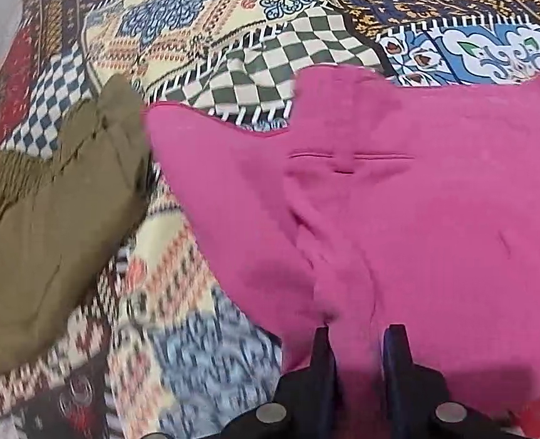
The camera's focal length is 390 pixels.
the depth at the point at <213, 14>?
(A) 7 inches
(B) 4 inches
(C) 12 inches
C

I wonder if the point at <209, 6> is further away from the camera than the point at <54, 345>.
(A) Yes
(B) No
A

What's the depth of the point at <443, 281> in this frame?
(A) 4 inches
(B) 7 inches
A

